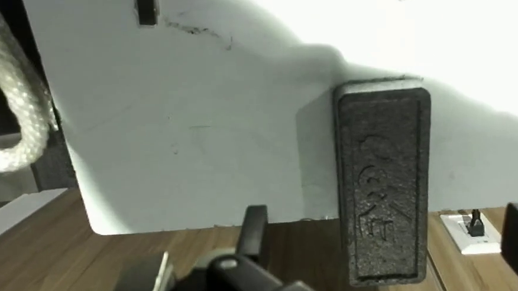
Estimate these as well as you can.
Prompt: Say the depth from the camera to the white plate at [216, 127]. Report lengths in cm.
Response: The camera is separated from the white plate at [216, 127] by 26.7 centimeters.

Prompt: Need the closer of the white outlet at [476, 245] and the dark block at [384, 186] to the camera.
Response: From the camera's viewpoint, the closer of the white outlet at [476, 245] and the dark block at [384, 186] is the dark block.

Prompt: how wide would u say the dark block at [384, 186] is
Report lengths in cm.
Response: To grasp the dark block at [384, 186], the gripper must open about 5.1 centimeters.

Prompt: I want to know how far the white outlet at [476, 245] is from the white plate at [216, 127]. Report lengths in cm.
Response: Measured in 3D, the distance from the white outlet at [476, 245] to the white plate at [216, 127] is 62.6 centimeters.

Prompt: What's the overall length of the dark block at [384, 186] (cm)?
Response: Measured along its longest side, the dark block at [384, 186] is about 12.4 centimeters.

